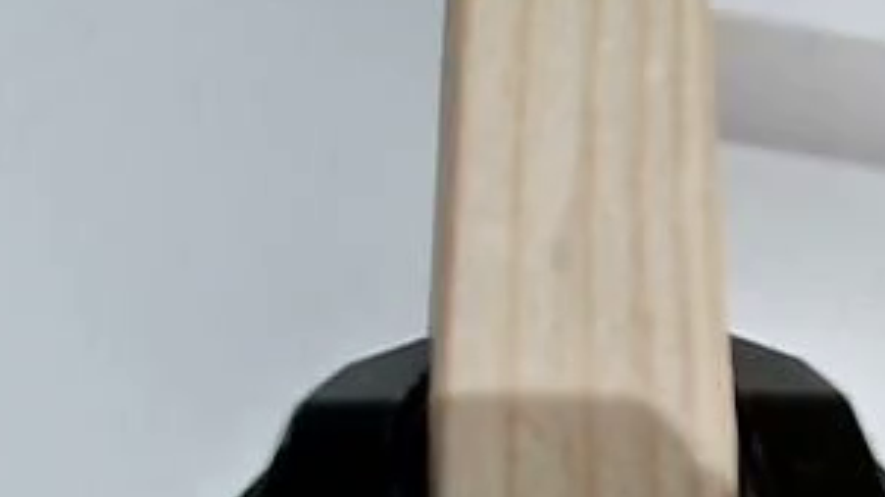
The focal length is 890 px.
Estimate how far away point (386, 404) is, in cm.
7.7
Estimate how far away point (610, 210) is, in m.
0.08
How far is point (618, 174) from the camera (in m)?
0.08
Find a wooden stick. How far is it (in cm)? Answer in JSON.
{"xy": [583, 466], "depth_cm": 6.9}
